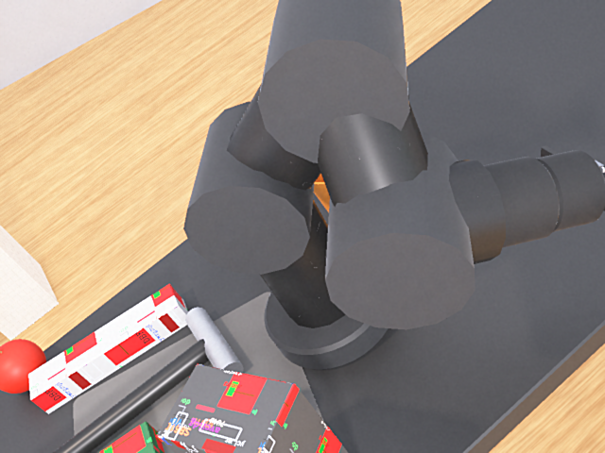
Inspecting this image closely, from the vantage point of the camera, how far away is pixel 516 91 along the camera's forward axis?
0.888 metres

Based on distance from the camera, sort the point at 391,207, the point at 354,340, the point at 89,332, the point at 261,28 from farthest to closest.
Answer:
the point at 261,28 → the point at 89,332 → the point at 354,340 → the point at 391,207

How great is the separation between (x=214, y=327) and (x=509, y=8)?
0.649m

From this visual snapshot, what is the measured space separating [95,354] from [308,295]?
0.305 m

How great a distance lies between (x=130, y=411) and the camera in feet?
2.465

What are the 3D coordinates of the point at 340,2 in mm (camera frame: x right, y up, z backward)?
(27, 159, -487)

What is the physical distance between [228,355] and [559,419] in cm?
76.5

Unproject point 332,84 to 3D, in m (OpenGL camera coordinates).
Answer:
(0.021, 0.098, -0.475)

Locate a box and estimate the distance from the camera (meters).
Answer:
[108, 349], 0.813 meters

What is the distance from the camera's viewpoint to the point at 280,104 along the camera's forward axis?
489mm

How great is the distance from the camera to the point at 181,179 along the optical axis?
2.323m

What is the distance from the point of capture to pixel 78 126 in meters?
2.954

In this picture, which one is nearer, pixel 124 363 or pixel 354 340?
pixel 354 340

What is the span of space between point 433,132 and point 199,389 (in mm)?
506

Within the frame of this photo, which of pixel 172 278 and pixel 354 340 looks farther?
pixel 172 278

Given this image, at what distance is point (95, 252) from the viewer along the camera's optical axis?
7.317 ft

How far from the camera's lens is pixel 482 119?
877 millimetres

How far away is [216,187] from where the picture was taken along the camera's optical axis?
1.819 feet
